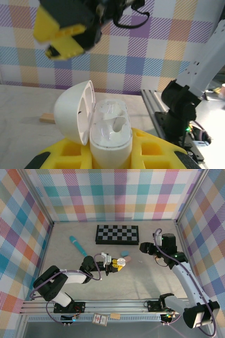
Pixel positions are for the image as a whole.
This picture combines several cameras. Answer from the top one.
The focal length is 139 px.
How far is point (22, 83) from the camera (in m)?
0.714
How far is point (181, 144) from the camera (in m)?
0.358
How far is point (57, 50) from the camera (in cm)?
23.2
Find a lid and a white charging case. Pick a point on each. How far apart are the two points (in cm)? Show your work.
Lid: pixel (75, 113), depth ≈ 6.1 cm
White charging case: pixel (111, 135), depth ≈ 6.3 cm
Offset across the image ≈ 1.9 cm
Depth offset = 6.3 − 6.1 = 0.2 cm
Straight-line distance = √(offset across the image² + depth offset²) = √(1.9² + 0.2²) = 1.9 cm
